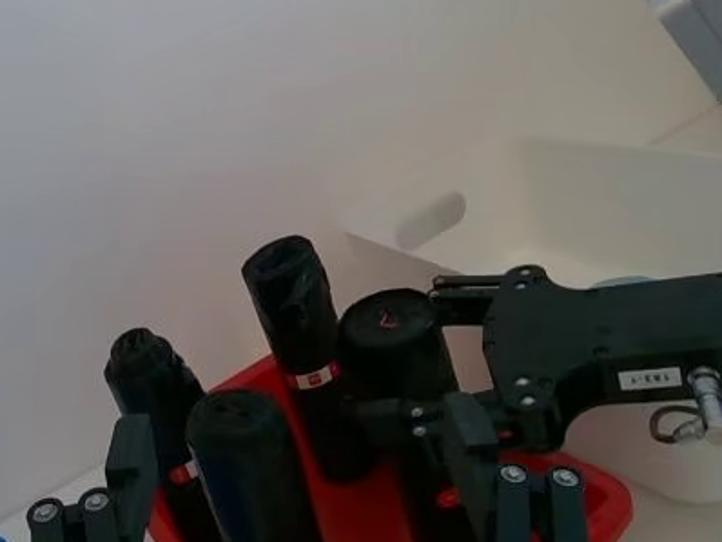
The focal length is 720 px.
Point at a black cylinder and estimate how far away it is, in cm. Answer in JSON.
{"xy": [240, 437], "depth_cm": 27.3}
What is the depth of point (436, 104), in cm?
63.8
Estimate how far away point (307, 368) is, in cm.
41.2
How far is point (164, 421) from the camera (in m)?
0.361
